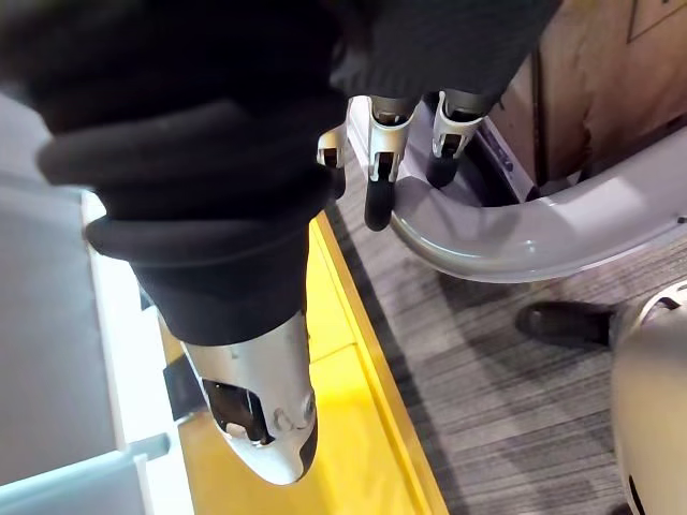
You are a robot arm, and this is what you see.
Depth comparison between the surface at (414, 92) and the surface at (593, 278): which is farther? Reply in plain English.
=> Farther: the surface at (593, 278)
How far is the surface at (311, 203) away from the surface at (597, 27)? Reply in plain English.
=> Close to 15.7cm.
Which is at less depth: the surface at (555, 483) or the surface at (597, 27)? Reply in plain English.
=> The surface at (597, 27) is closer to the camera.
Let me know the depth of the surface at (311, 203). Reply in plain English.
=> Close to 6.3cm.
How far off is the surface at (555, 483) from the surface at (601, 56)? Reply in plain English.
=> That's roughly 60.6cm.
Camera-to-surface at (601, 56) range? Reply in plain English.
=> Roughly 14.0cm.
